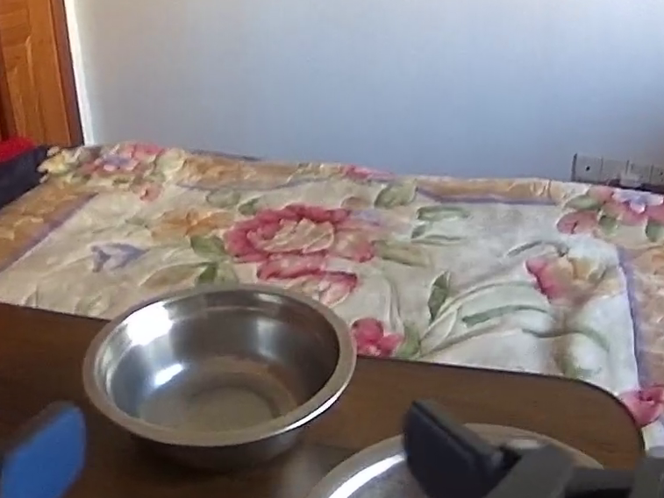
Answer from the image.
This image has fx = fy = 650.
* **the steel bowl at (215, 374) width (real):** 117 mm
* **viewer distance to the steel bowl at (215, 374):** 344 mm
